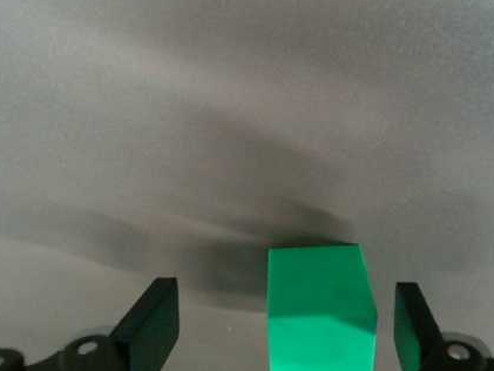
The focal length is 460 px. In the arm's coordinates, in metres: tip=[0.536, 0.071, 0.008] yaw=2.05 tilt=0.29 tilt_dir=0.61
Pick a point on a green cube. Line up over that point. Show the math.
Green cube: pixel (319, 297)
Spot straight below the gripper: (285, 316)
Offset right in the picture ~ 0.012 m
Offset up in the picture ~ 0.023 m
Picture right, in the arm's axes = (cos(yaw), sin(yaw)) = (cos(2.05), sin(2.05)) = (-0.461, 0.887)
Picture up, in the arm's axes = (-sin(yaw), cos(yaw)) = (-0.887, -0.461)
Move = offset right * picture right + offset up * picture up = 0.012 * (-0.461, 0.887) + 0.023 * (-0.887, -0.461) = (-0.026, 0.000) m
Target = tip + move = (0.536, 0.071) + (-0.026, 0.000) = (0.510, 0.071) m
Distance to move = sqrt((-0.026)**2 + 0.000**2) = 0.026 m
Lined up to begin with (within 0.02 m)? 0.026 >= 0.02, so no
